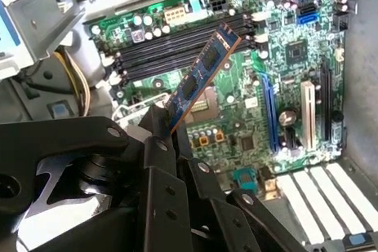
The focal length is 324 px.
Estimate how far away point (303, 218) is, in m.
0.352
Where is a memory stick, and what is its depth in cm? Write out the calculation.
Position in the image: (204, 76)
Endpoints: (168, 117), (231, 30)
Apparent span = √((231 − 168)² + (117 − 30)²) = 107 px
Actual span ≈ 4.5 cm
Depth = focal length × actual span ÷ apparent span = 324 × 4.5 ÷ 107 = 13.6 cm
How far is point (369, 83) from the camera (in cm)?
31.0
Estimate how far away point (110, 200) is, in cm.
10.8
